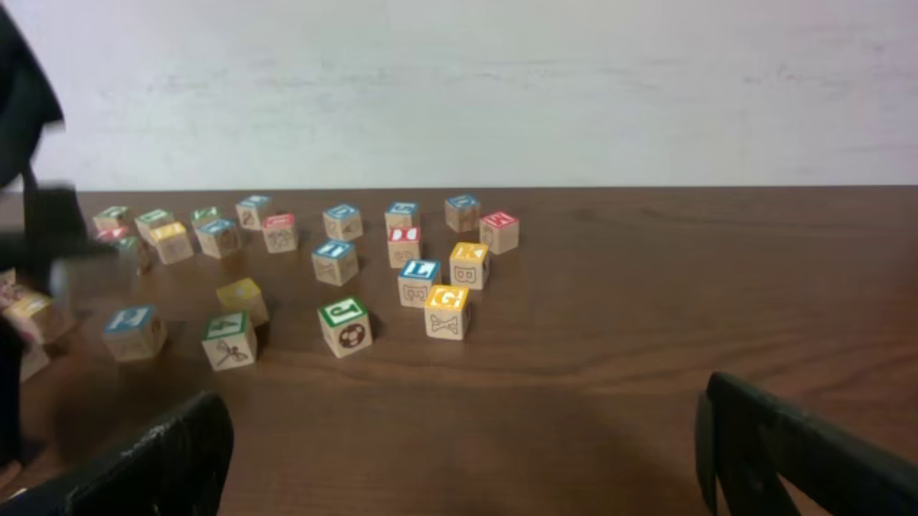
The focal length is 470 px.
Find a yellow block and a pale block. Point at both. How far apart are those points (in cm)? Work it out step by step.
Yellow block: at (448, 298), depth ≈ 35.7 cm
Pale block: at (342, 316), depth ≈ 34.5 cm
Offset in the image plane ≈ 7.9 cm
Depth offset = 35.7 - 34.5 = 1.2 cm
Distance = √(offset in the image plane² + depth offset²) = √(7.9² + 1.2²) = 8.0 cm
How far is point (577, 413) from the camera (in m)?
0.30
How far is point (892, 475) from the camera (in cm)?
5.7
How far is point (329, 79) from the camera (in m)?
0.56
